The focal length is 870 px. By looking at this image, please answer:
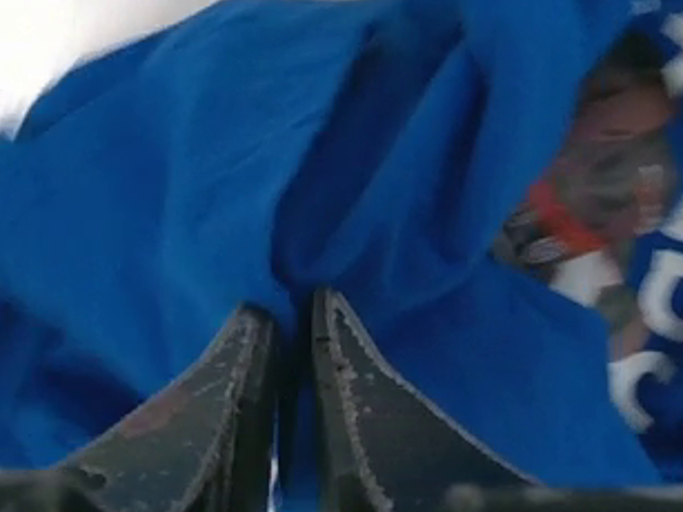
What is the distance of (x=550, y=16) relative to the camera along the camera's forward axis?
0.179m

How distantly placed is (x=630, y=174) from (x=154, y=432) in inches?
8.06

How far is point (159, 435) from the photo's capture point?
8.7 cm

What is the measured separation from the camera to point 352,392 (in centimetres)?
10.1

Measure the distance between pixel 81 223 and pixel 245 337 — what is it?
0.116 metres

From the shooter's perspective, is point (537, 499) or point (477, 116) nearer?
point (537, 499)

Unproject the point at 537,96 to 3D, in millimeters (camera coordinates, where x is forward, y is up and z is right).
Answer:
(173, 32, 39)

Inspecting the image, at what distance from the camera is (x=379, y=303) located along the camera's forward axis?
0.167 meters

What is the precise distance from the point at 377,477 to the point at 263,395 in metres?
0.041

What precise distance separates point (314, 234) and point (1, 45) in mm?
215

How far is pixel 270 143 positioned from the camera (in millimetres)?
166

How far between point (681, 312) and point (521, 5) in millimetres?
139

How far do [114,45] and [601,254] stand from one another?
186 millimetres

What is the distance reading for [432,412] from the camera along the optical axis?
0.096 metres

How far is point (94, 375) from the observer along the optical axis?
28.2 centimetres

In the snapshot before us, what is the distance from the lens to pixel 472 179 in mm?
172

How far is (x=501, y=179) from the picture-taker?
0.561ft

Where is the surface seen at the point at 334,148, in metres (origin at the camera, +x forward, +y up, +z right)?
(0.173, 0.022, -0.001)

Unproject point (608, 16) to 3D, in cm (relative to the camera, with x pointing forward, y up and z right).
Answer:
(22.7, 6.3, 7.0)
